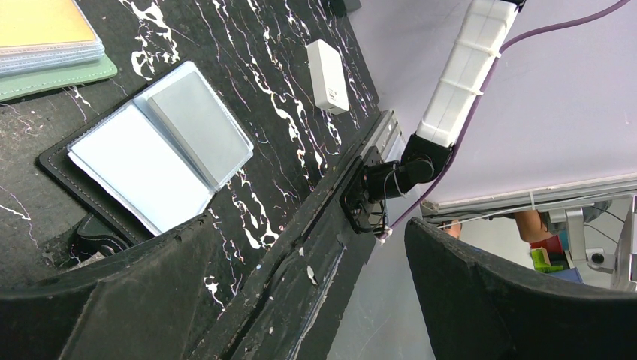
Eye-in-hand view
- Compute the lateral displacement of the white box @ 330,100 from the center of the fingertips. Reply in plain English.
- It comes to 29 millimetres to the right.
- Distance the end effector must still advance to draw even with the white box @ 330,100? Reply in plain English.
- Something like 319 millimetres.
